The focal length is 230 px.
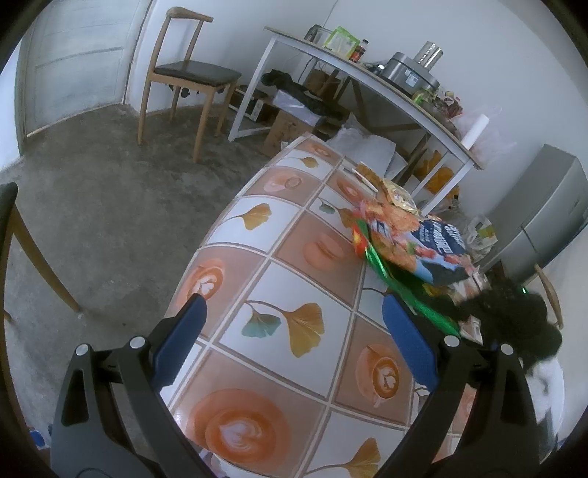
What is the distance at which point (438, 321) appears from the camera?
183mm

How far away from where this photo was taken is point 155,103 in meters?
1.034

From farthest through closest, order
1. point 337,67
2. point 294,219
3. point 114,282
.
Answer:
1. point 337,67
2. point 114,282
3. point 294,219

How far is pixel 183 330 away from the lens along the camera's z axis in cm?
8.0

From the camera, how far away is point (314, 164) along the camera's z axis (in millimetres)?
404

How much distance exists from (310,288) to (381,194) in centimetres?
34.3

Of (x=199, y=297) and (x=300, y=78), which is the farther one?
(x=300, y=78)

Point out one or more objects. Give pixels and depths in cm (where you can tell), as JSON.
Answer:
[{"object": "patterned table", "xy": [279, 279], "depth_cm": 19.7}, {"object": "wooden chair", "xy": [184, 74], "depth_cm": 68.6}, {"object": "yellow wrapper", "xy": [399, 197], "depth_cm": 46.6}, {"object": "black plastic bag", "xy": [515, 316]}, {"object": "grey cabinet", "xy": [548, 210]}, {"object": "white shelf table", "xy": [368, 77], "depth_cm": 75.5}]

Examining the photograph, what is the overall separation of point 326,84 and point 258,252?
67.61 inches

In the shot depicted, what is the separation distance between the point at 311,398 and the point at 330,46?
1.280 meters

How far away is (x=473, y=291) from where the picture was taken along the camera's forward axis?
1.391 feet

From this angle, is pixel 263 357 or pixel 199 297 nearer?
pixel 199 297

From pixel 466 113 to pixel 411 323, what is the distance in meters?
1.073

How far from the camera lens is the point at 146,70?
84.6 centimetres

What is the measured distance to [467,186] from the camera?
1.687 metres

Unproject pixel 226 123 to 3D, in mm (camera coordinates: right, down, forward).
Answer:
(-480, -759, 1382)

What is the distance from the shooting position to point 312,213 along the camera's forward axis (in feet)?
0.945

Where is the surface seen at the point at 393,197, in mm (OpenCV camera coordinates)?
(217, -80, 463)
